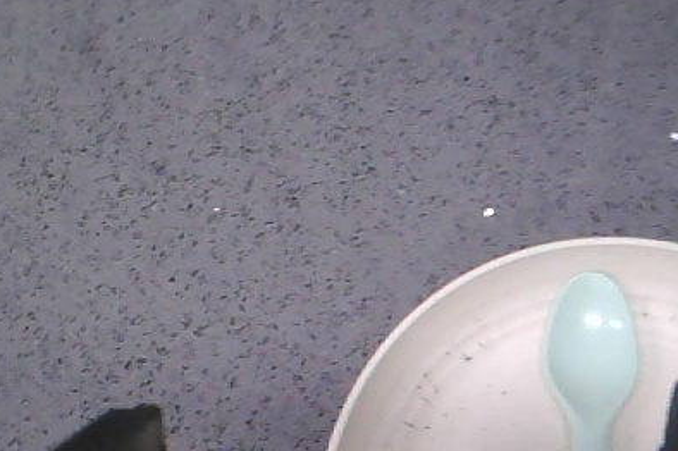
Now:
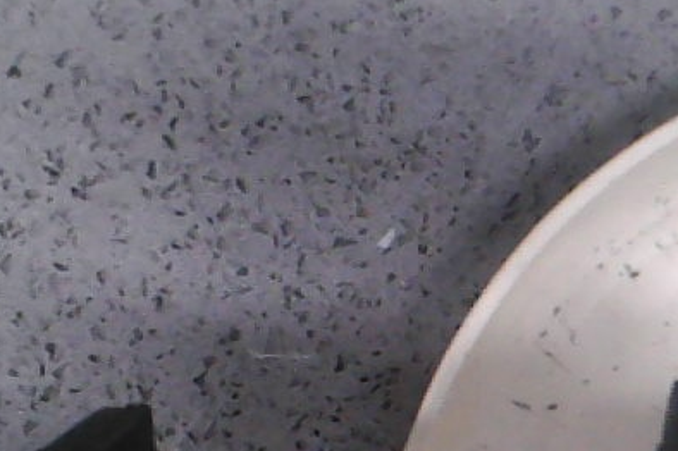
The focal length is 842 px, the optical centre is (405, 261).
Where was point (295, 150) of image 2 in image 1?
[303, 308]
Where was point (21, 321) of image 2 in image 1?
[166, 392]
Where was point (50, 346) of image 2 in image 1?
[178, 404]
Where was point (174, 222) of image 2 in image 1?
[242, 344]
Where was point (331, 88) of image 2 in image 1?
[322, 279]
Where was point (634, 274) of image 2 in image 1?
[468, 358]
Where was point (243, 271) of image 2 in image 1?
[274, 365]
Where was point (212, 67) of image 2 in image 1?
[266, 273]
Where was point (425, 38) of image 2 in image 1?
[369, 255]
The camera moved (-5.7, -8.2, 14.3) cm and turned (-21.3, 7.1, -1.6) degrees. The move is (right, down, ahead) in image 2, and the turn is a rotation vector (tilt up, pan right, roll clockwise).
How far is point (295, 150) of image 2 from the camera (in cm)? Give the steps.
Match in image 1: (303, 308)
Lens distortion: small
Without the rotation = (303, 308) rotated by (21.3, -7.1, 1.6) degrees = (189, -22)
Shift in y = -22 - 150 = -172 px
Pixels from centre = -22 - 261 = -283 px
Depth = (focal length * move down - pixels from centre * move ahead) / shift = (842 * (-8.2) - (-283) * 14.3) / (-172) = (-6904.4 - (-4046.9)) / (-172) = -2857.5 / (-172) = 16.6 cm
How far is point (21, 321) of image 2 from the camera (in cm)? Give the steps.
Match in image 1: (166, 392)
Lens distortion: small
Without the rotation = (166, 392) rotated by (21.3, -7.1, 1.6) degrees = (44, 65)
Shift in y = 65 - 321 = -256 px
Pixels from centre = 65 - 261 = -196 px
Depth = (focal length * move down - pixels from centre * move ahead) / shift = (842 * (-8.2) - (-196) * 14.3) / (-256) = (-6904.4 - (-2802.8)) / (-256) = -4101.6 / (-256) = 16.0 cm
